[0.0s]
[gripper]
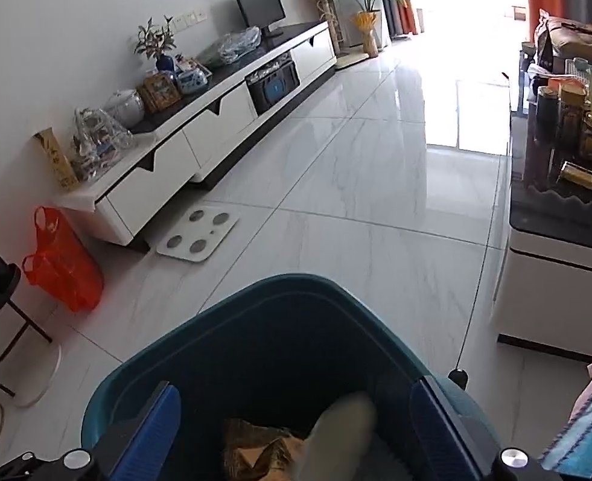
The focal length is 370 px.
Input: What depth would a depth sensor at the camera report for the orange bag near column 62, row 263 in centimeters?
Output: 116 centimeters
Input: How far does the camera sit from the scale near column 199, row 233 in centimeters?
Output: 146 centimeters
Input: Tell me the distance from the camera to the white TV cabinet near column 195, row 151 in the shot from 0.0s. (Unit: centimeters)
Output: 159 centimeters
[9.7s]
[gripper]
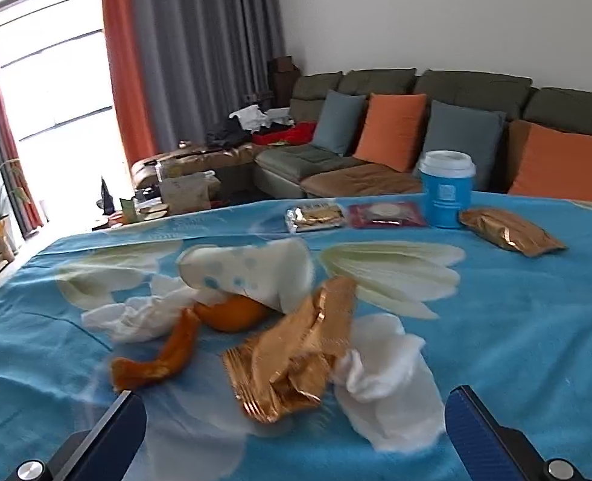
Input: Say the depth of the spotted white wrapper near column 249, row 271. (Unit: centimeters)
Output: 24 centimeters
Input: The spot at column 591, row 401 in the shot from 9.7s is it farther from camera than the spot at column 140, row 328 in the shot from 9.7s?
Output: No
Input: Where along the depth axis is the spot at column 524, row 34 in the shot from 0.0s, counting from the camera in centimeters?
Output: 246 centimeters
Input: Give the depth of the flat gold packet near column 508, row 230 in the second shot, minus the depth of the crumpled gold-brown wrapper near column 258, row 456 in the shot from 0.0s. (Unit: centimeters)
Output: 7 centimeters
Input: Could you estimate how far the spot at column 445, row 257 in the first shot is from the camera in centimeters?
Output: 108 centimeters
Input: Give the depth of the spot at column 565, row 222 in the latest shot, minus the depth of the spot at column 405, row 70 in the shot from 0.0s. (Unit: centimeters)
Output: -200 centimeters
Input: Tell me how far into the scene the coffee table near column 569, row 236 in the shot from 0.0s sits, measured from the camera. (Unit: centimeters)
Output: 52 centimeters
